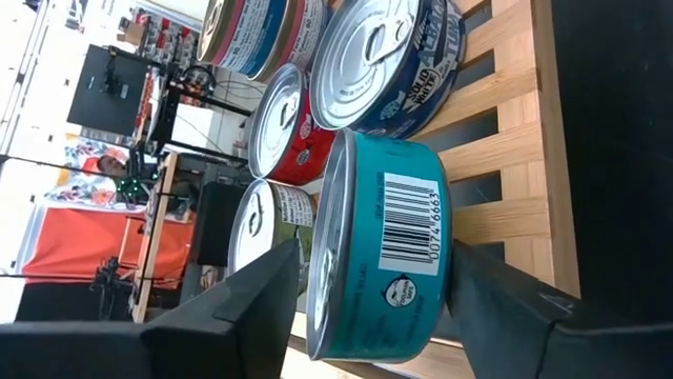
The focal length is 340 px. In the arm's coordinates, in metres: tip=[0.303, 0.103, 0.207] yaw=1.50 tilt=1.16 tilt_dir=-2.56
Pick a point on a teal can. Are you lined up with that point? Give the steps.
Teal can: at (384, 253)
Where the gripper would land if lowered vertically: (370, 252)
Error right in the image ≈ 0.013 m
Error up in the image ≈ -0.005 m
Image right, in the arm's axes = (cos(yaw), sin(yaw)) = (cos(1.50), sin(1.50)) = (0.071, 0.997)
Image up, in the arm's axes = (-sin(yaw), cos(yaw)) = (-0.997, 0.071)
Move = error right · image right + error up · image up = 0.013 · (0.071, 0.997) + (-0.005) · (-0.997, 0.071) = (0.006, 0.013) m
Target = tip + move = (0.303, 0.103) + (0.006, 0.013) = (0.309, 0.116) m
Length of the move = √(0.006² + 0.013²) = 0.014 m
Lined up (within 0.02 m)? 0.014 < 0.02, so yes
